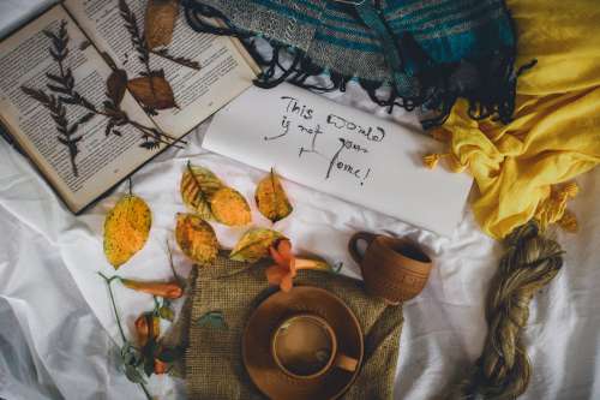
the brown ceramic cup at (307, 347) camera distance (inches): 28.1
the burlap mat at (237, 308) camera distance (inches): 28.9
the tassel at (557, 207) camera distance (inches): 28.1
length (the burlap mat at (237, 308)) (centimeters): 25.9
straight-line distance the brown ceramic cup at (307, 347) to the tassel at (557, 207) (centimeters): 32.5
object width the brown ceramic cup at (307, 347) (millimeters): 73
